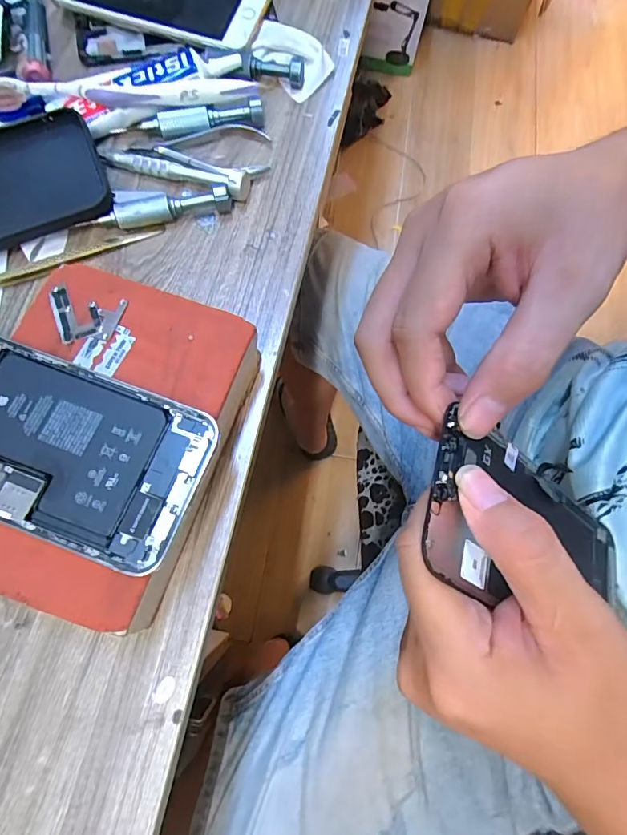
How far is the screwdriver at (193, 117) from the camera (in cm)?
31.5
